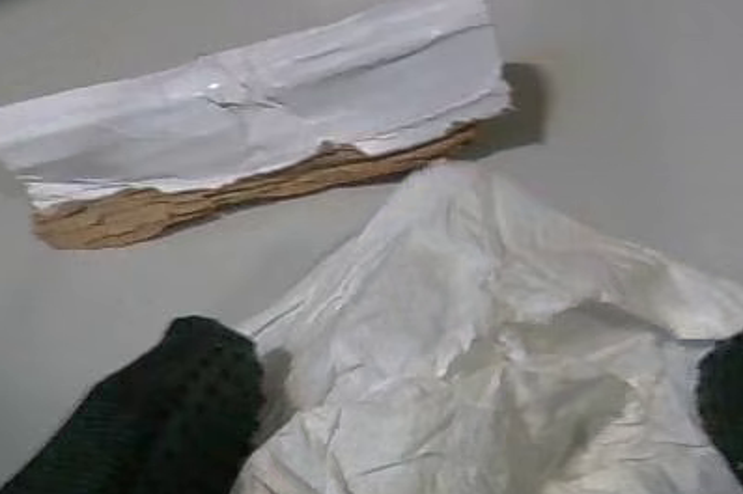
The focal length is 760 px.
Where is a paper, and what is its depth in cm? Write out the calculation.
Position in the image: (381, 81)
Endpoints: (18, 177), (498, 49)
Apparent span = sqrt((498 - 18)^2 + (177 - 49)^2) = 497 px
True span ≈ 9.4 cm
Depth = focal length * true span / apparent span = 760 * 9.4 / 497 = 14.4 cm
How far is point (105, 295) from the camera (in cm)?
14.1
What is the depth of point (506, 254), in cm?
10.3
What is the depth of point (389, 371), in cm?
9.3
